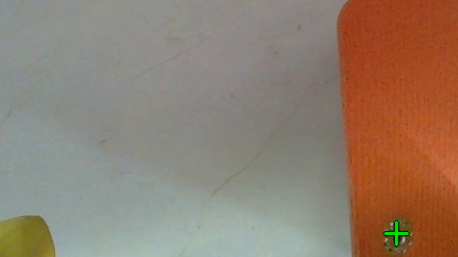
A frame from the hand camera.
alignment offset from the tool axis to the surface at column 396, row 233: Right by 28 mm / up by 3 mm.
